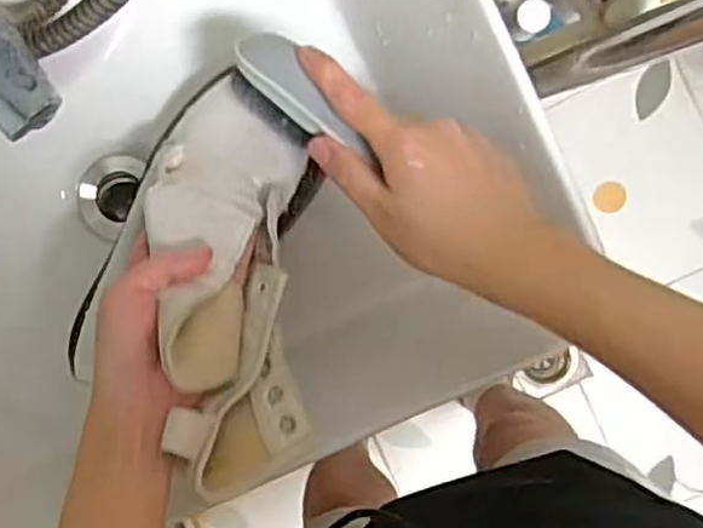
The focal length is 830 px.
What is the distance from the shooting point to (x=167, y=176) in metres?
0.476

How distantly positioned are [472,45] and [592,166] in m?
0.838

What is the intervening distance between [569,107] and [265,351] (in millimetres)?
903

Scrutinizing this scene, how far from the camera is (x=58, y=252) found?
572mm

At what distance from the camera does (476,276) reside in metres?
0.401

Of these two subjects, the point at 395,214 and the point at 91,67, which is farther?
the point at 91,67

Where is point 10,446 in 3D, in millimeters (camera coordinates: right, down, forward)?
(-238, 128, 545)

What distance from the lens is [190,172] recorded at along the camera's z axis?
18.95 inches

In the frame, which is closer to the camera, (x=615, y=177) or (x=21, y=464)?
(x=21, y=464)

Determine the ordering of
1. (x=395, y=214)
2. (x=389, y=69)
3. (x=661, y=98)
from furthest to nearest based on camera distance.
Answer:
(x=661, y=98) > (x=389, y=69) > (x=395, y=214)

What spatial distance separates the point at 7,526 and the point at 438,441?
32.26 inches

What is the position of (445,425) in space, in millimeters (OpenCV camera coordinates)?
(133, 238, 1257)

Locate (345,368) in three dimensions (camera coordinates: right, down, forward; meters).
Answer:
(-0.005, 0.068, 0.541)

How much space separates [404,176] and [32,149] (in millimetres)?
295

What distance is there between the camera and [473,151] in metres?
0.417

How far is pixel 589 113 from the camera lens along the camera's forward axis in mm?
1234

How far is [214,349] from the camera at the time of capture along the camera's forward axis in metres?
0.421

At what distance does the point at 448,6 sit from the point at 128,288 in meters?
0.223

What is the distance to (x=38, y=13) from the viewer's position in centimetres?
40.1

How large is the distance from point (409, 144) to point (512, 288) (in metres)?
0.083

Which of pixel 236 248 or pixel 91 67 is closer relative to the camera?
pixel 236 248

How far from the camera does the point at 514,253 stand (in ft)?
1.313

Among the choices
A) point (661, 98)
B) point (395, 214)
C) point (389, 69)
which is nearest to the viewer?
point (395, 214)
